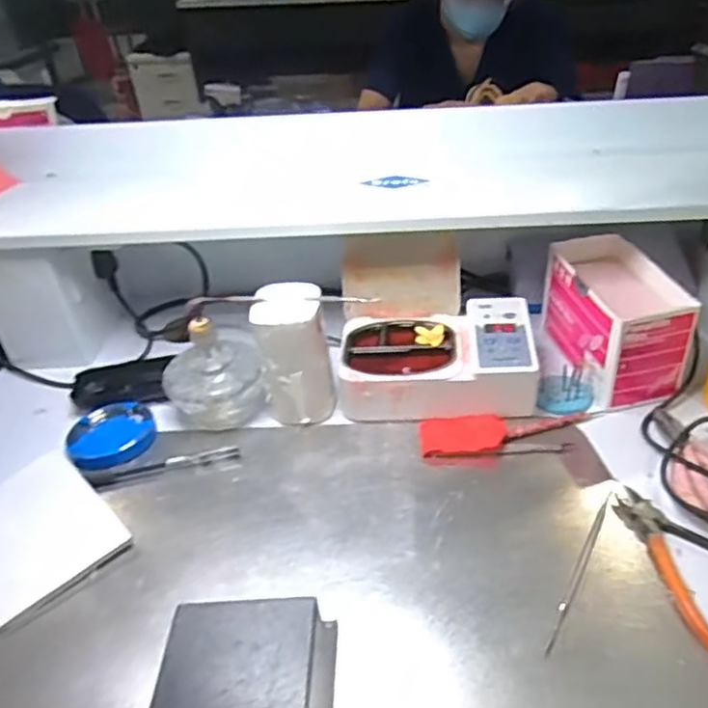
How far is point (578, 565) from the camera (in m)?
0.488
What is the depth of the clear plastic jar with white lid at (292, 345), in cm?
60.9
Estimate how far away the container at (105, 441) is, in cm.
62.6
